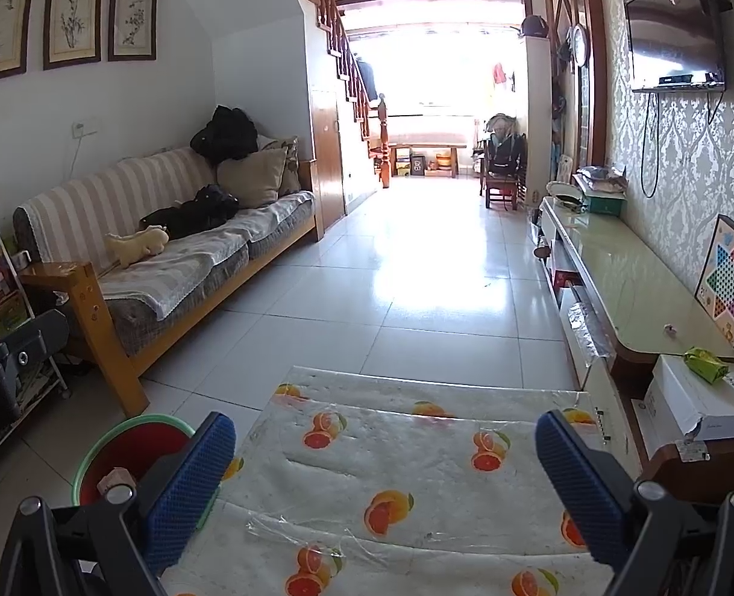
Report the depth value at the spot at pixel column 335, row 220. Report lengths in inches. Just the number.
117.2
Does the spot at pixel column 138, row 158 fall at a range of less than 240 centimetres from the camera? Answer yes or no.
Yes.
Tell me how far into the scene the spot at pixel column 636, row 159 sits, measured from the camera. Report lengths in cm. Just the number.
133.2
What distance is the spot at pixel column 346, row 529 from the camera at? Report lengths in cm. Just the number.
38.0
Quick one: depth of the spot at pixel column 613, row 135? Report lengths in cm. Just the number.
159.6
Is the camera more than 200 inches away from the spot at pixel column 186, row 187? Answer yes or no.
No.
